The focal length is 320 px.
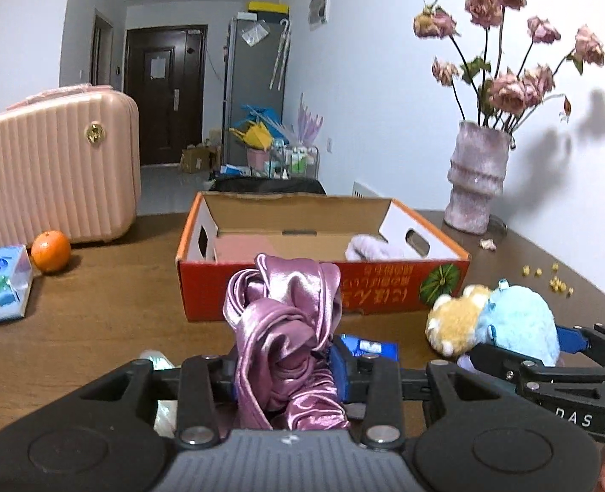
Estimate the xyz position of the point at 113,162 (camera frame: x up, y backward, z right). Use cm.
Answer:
(12.3, -38.7, -26.8)

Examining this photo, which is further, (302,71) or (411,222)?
(302,71)

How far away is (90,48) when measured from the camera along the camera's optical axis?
2.23 metres

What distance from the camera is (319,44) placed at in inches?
76.14

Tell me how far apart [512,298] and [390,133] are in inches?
50.27

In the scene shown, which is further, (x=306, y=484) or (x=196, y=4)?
(x=196, y=4)

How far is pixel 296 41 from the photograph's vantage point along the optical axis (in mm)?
2390

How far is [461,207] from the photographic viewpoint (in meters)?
0.64

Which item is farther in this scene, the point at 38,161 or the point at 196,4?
the point at 196,4

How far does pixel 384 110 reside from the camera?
133.3cm

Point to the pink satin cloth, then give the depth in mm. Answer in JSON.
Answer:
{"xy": [286, 341], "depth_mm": 118}

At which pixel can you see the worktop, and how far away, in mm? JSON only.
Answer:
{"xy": [101, 320], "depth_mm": 288}

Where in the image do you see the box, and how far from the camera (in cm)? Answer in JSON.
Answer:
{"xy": [378, 289], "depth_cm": 33.4}

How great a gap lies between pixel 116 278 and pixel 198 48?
182.54 inches

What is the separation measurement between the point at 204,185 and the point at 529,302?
10.832 ft

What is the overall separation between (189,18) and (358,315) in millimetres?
4867

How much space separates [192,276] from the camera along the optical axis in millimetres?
283

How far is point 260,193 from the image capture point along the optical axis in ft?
4.22

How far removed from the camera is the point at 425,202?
1.14 m

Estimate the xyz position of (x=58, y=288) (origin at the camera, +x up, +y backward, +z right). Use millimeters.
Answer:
(-50, -323, -318)
